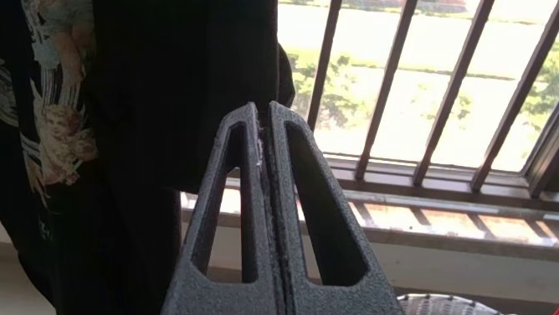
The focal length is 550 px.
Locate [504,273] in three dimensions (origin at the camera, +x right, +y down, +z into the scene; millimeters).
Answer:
(522, 272, 1356)

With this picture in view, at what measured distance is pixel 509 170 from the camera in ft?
4.541

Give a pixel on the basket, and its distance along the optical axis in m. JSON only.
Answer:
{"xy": [452, 312], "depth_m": 1.061}

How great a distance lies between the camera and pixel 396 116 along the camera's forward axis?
1.256 meters

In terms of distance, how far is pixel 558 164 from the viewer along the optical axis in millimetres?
1294

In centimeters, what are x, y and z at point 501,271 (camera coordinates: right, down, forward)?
(51.5, 26.6, 135.1)

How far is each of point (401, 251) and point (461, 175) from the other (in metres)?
0.231

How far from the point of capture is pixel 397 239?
127.5cm

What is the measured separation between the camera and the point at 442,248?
4.248 ft

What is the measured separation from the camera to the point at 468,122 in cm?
126.4

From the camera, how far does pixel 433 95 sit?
1.216 metres

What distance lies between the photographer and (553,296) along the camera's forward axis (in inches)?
55.08
